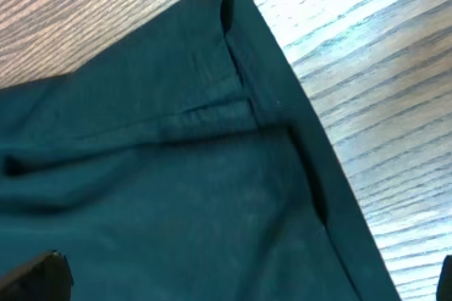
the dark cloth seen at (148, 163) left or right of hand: left
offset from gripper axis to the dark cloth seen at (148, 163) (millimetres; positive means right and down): [-71, 59]
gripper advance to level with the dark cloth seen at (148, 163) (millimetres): 155
